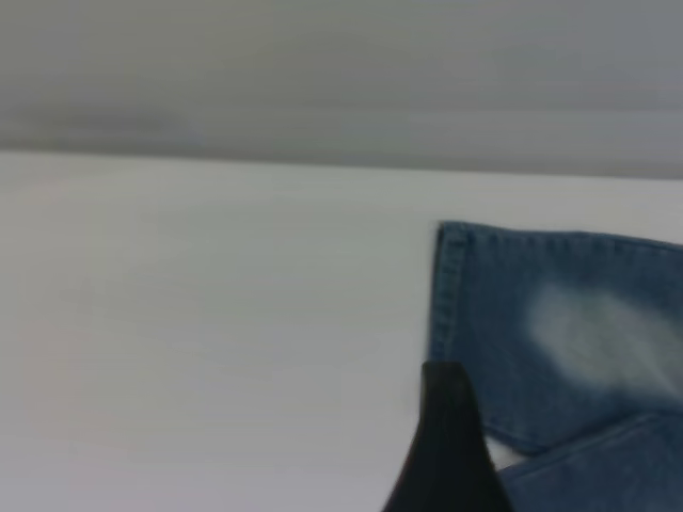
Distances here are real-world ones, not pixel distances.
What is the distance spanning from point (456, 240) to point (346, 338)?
0.149 meters

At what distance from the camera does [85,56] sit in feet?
2.019

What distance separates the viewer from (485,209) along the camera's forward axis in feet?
2.151

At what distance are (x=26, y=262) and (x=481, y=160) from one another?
47.8 centimetres

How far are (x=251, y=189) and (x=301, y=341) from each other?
17.6cm

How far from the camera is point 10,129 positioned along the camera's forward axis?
692 millimetres

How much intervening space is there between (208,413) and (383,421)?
0.135 m

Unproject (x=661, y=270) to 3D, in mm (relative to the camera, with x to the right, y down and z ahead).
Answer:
(292, 7, 617)

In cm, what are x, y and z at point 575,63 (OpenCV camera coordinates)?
(22.0, -19.3, 63.7)

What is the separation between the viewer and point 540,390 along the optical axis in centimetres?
53.1

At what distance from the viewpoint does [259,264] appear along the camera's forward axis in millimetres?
591

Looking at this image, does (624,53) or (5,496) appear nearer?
(5,496)

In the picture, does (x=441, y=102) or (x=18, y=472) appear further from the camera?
(x=441, y=102)

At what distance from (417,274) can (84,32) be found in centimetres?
37.1

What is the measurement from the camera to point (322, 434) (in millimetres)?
501

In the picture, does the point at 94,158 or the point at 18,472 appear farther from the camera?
the point at 94,158

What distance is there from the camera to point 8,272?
21.98 inches

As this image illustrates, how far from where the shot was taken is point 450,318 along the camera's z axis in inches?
22.34

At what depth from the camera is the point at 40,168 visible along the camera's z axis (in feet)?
2.060

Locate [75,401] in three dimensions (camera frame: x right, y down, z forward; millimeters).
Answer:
(-207, 105, 500)

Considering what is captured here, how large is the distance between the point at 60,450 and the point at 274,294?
0.203 m
